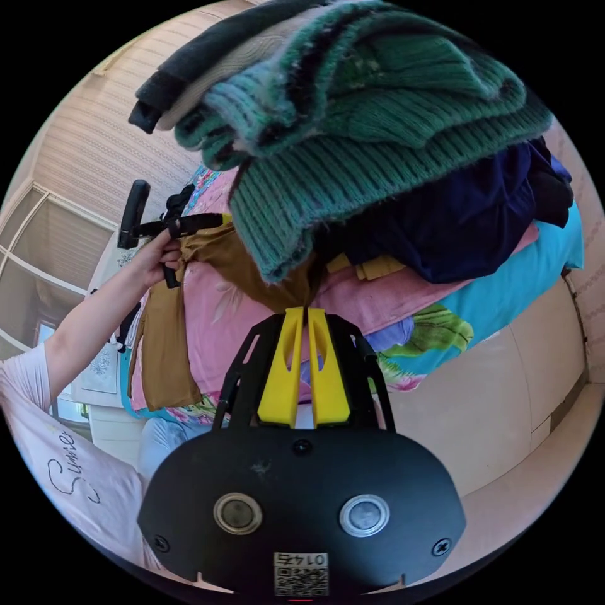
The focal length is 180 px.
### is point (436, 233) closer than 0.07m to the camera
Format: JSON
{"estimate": false}

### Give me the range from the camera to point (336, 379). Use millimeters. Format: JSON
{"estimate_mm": 71}

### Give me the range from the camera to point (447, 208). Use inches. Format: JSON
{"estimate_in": 2.9}

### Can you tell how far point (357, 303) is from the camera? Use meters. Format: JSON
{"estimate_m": 0.152}

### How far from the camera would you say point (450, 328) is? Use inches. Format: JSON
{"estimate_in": 5.0}

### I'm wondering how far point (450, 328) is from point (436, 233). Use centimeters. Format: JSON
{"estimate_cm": 9.0}

